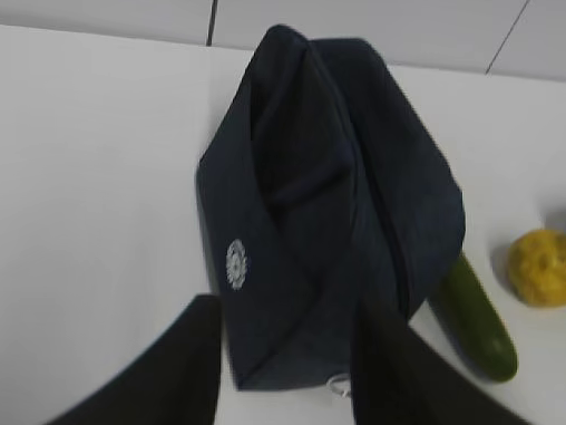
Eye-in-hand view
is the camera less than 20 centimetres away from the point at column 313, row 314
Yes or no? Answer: no
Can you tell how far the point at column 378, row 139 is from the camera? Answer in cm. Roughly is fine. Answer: ~31 centimetres
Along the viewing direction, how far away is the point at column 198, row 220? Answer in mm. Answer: ~440 millimetres
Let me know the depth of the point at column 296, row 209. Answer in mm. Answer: ~321 millimetres
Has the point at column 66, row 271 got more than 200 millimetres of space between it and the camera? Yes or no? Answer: yes
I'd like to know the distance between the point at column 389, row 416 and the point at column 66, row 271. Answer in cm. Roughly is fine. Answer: ~34 centimetres
